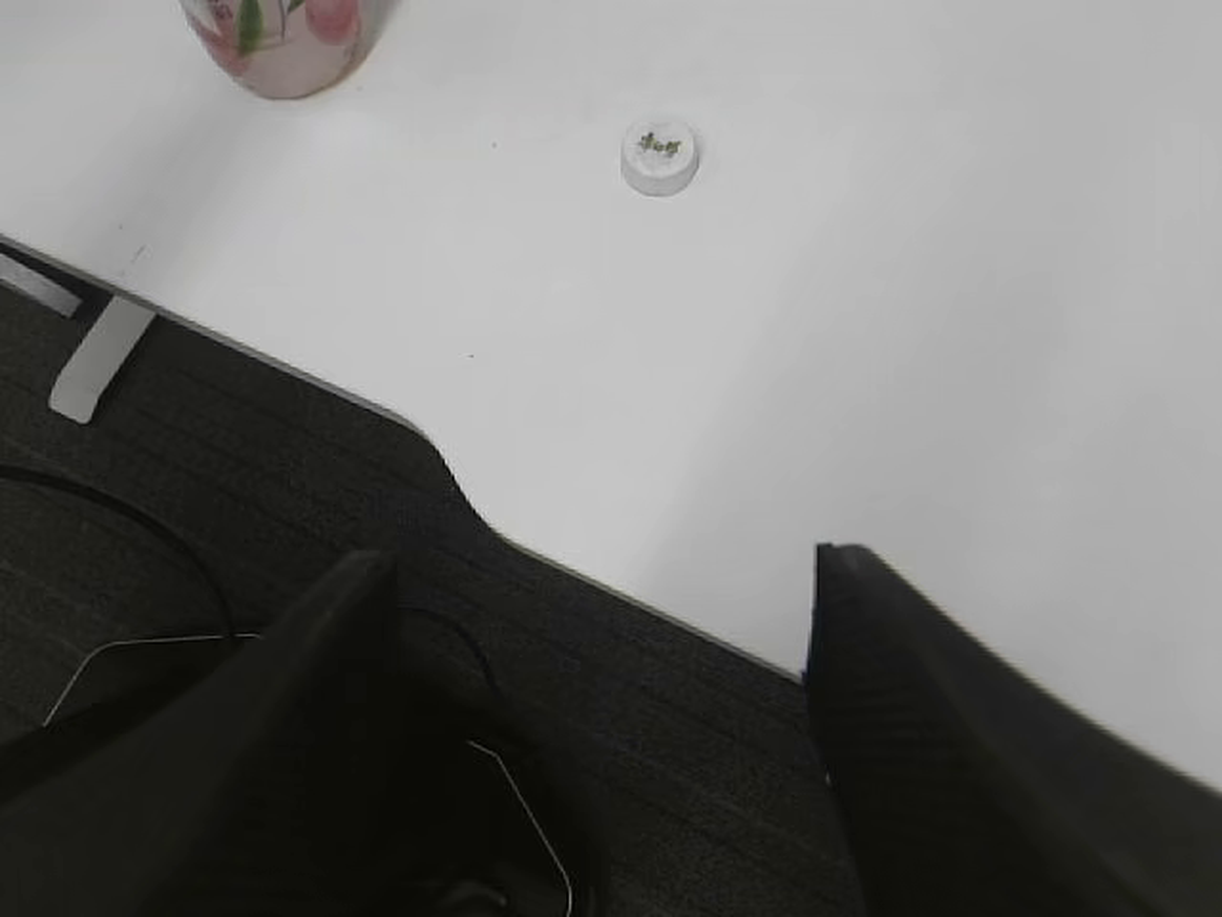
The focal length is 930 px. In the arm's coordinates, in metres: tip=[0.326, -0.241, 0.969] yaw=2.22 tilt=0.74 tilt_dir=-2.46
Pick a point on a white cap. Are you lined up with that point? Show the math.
White cap: pixel (659, 157)
Going straight down, the gripper lands at: (617, 718)
Gap right in the image ≈ 0.020 m
Gap up in the image ≈ 0.197 m
Image right, in the arm's axes = (cos(yaw), sin(yaw)) = (cos(2.22), sin(2.22)) = (-0.605, 0.797)
Image up, in the arm's axes = (-sin(yaw), cos(yaw)) = (-0.797, -0.605)
Move = gap right · image right + gap up · image up = 0.020 · (-0.605, 0.797) + 0.197 · (-0.797, -0.605) = (-0.169, -0.103) m
New position = tip + move = (0.326, -0.241) + (-0.169, -0.103) = (0.157, -0.344) m
Length of the move = √((-0.169)² + (-0.103)²) = 0.198 m
Lined up (within 0.02 m)? 0.198 ≥ 0.02, so no
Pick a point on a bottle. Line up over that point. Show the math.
Bottle: pixel (287, 48)
Going straight down, the gripper lands at: (617, 718)
Gap right in the image ≈ -0.124 m
Gap up in the image ≈ 0.242 m
Image right, in the arm's axes = (cos(yaw), sin(yaw)) = (cos(2.22), sin(2.22)) = (-0.605, 0.797)
Image up, in the arm's axes = (-sin(yaw), cos(yaw)) = (-0.797, -0.605)
Move = gap right · image right + gap up · image up = -0.124 · (-0.605, 0.797) + 0.242 · (-0.797, -0.605) = (-0.118, -0.245) m
New position = tip + move = (0.326, -0.241) + (-0.118, -0.245) = (0.208, -0.486) m
Length of the move = √((-0.118)² + (-0.245)²) = 0.272 m
Lined up already (within 0.02 m)? 0.272 ≥ 0.02, so no
